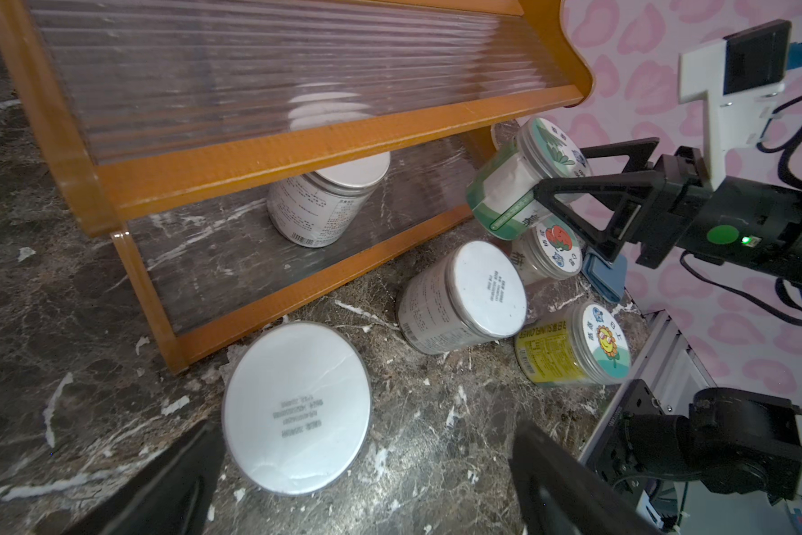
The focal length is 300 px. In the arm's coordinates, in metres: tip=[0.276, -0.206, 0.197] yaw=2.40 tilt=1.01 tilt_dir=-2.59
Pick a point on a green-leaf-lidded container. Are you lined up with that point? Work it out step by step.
Green-leaf-lidded container: at (521, 182)
Where the gripper would land, going straight down: (302, 435)
Gap right in the image ≈ 0.179 m
Gap up in the image ≈ 0.194 m
Image right, in the arm's axes = (cos(yaw), sin(yaw)) = (cos(2.40), sin(2.40)) = (-0.737, 0.675)
Image up, in the arm's axes = (-sin(yaw), cos(yaw)) = (-0.675, -0.737)
Move = gap right · image right + gap up · image up = 0.179 · (-0.737, 0.675) + 0.194 · (-0.675, -0.737) = (-0.263, -0.022) m
New position = tip + move = (0.276, -0.206) + (-0.263, -0.022) = (0.013, -0.228) m
Length of the move = √((-0.263)² + (-0.022)²) = 0.264 m
Lined up (within 0.02 m)? 0.264 ≥ 0.02, so no
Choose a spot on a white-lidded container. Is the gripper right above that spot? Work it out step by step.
White-lidded container: at (470, 299)
Where the gripper would land, going straight down: (302, 435)
Gap right in the image ≈ 0.131 m
Gap up in the image ≈ 0.093 m
Image right, in the arm's axes = (cos(yaw), sin(yaw)) = (cos(2.40), sin(2.40)) = (-0.737, 0.675)
Image up, in the arm's axes = (-sin(yaw), cos(yaw)) = (-0.675, -0.737)
Move = gap right · image right + gap up · image up = 0.131 · (-0.737, 0.675) + 0.093 · (-0.675, -0.737) = (-0.159, 0.020) m
New position = tip + move = (0.276, -0.206) + (-0.159, 0.020) = (0.117, -0.186) m
Length of the move = √((-0.159)² + 0.020²) = 0.160 m
Lined up (within 0.02 m)? 0.160 ≥ 0.02, so no
